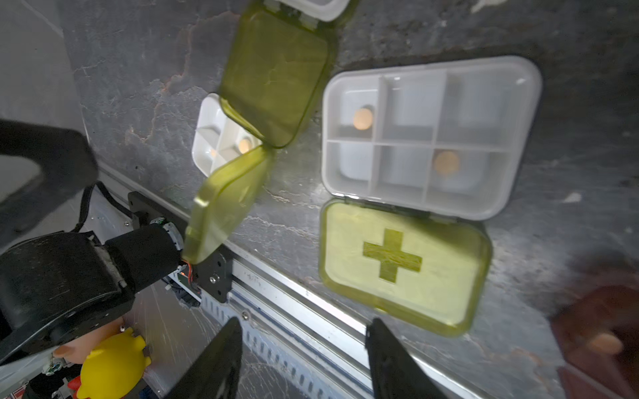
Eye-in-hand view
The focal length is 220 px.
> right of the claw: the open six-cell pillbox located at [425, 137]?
yes
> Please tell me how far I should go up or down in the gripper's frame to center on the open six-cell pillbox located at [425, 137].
64 mm up
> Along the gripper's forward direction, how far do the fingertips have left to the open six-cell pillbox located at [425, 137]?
52 mm
